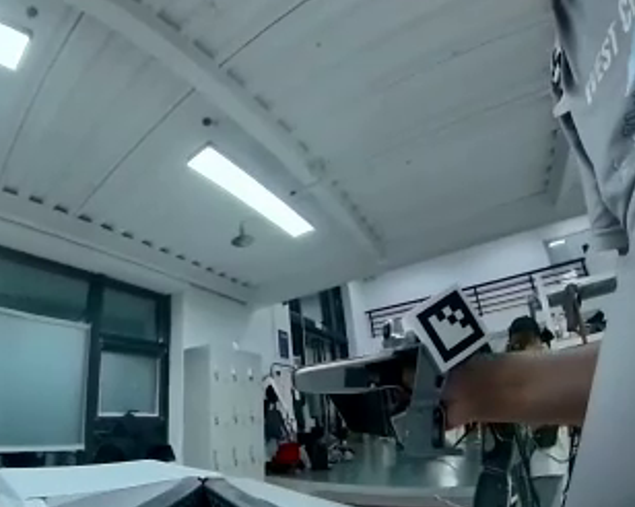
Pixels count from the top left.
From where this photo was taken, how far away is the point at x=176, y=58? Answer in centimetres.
132.0 centimetres.
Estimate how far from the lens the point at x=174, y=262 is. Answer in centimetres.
328.6 centimetres.
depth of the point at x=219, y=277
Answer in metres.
3.931 metres.
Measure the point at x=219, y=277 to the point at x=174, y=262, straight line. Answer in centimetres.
76.3 centimetres.
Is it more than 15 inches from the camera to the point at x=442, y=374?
No.
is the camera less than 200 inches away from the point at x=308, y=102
Yes.
